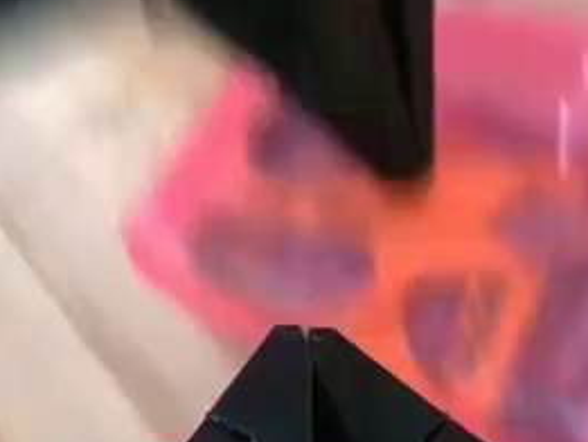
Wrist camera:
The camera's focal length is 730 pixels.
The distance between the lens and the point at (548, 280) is twenty-four centimetres.
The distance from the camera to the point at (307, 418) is eight centimetres.
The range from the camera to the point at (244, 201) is thirty centimetres.
